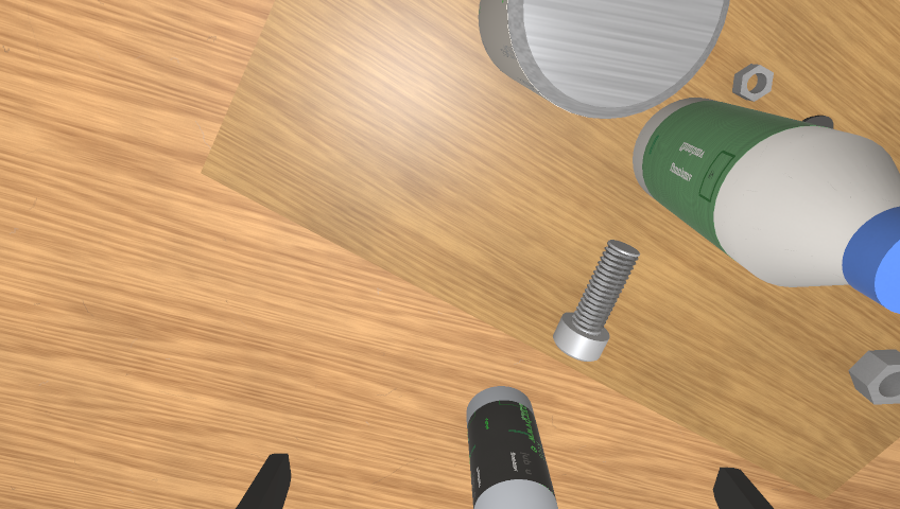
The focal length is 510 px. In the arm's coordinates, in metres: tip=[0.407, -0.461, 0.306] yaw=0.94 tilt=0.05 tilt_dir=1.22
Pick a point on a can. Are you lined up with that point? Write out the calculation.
Can: at (601, 49)
Spot straight below the gripper: (458, 181)
Offset right in the picture ≈ 0.035 m
Offset up in the picture ≈ 0.074 m
Picture right, in the arm's axes = (cos(yaw), sin(yaw)) = (cos(0.94), sin(0.94)) = (0.590, 0.808)
Picture up, in the arm's axes = (-sin(yaw), cos(yaw)) = (-0.808, 0.590)
Move = offset right · picture right + offset up · picture up = 0.035 · (0.590, 0.808) + 0.074 · (-0.808, 0.590) = (-0.039, 0.072) m
Target = tip + move = (0.407, -0.461) + (-0.039, 0.072) = (0.368, -0.389) m
Length of the move = √((-0.039)² + 0.072²) = 0.082 m
Lined up (within 0.02 m)? 0.082 ≥ 0.02, so no
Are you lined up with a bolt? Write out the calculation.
Bolt: at (596, 304)
Spot straight below the gripper: (458, 181)
Offset right in the picture ≈ 0.081 m
Offset up in the picture ≈ -0.067 m
Picture right, in the arm's axes = (cos(yaw), sin(yaw)) = (cos(0.94), sin(0.94)) = (0.590, 0.808)
Picture up, in the arm's axes = (-sin(yaw), cos(yaw)) = (-0.808, 0.590)
Move = offset right · picture right + offset up · picture up = 0.081 · (0.590, 0.808) + (-0.067) · (-0.808, 0.590) = (0.102, 0.026) m
Target = tip + move = (0.407, -0.461) + (0.102, 0.026) = (0.509, -0.435) m
Length of the move = √(0.102² + 0.026²) = 0.105 m
Lined up (within 0.02 m)? 0.105 ≥ 0.02, so no
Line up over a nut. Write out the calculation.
Nut: at (760, 86)
Spot straight below the gripper: (458, 181)
Offset right in the picture ≈ 0.160 m
Offset up in the picture ≈ 0.055 m
Picture right, in the arm's axes = (cos(yaw), sin(yaw)) = (cos(0.94), sin(0.94)) = (0.590, 0.808)
Picture up, in the arm's axes = (-sin(yaw), cos(yaw)) = (-0.808, 0.590)
Move = offset right · picture right + offset up · picture up = 0.160 · (0.590, 0.808) + 0.055 · (-0.808, 0.590) = (0.050, 0.162) m
Target = tip + move = (0.407, -0.461) + (0.050, 0.162) = (0.457, -0.299) m
Length of the move = √(0.050² + 0.162²) = 0.170 m
Lined up before moving (within 0.02 m)? 0.170 ≥ 0.02, so no
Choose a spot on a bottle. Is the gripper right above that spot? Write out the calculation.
Bottle: at (778, 194)
Spot straight below the gripper: (458, 181)
Offset right in the picture ≈ 0.105 m
Offset up in the picture ≈ 0.029 m, ignoring height (the point only appears below the landing spot because of the viewpoint)
Picture right, in the arm's axes = (cos(yaw), sin(yaw)) = (cos(0.94), sin(0.94)) = (0.590, 0.808)
Picture up, in the arm's axes = (-sin(yaw), cos(yaw)) = (-0.808, 0.590)
Move = offset right · picture right + offset up · picture up = 0.105 · (0.590, 0.808) + 0.029 · (-0.808, 0.590) = (0.039, 0.102) m
Target = tip + move = (0.407, -0.461) + (0.039, 0.102) = (0.446, -0.359) m
Length of the move = √(0.039² + 0.102²) = 0.109 m
Lined up (within 0.02 m)? 0.109 ≥ 0.02, so no
